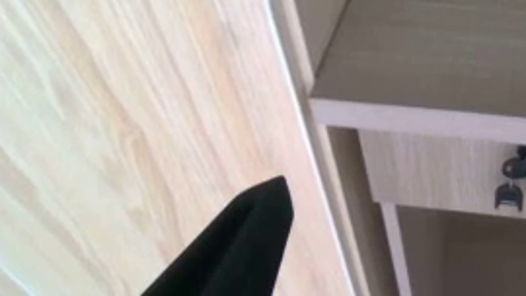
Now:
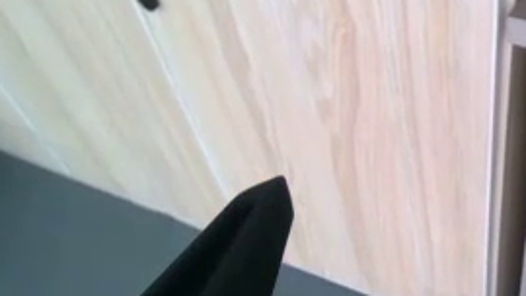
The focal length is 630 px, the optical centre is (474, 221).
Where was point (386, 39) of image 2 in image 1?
[182, 140]
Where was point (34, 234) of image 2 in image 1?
out of view
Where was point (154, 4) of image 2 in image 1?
out of view
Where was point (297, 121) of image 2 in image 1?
[112, 235]
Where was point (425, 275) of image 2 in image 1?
out of view
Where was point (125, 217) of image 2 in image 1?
out of view
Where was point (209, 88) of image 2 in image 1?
out of view
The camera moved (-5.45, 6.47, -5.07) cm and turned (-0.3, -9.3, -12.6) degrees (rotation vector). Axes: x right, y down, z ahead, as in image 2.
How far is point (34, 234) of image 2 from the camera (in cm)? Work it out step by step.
In image 1: out of view, so can't triangulate
Estimated depth ~ 141.8 cm
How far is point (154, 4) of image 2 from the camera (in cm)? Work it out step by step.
In image 1: out of view, so can't triangulate
Estimated depth ~ 72.4 cm
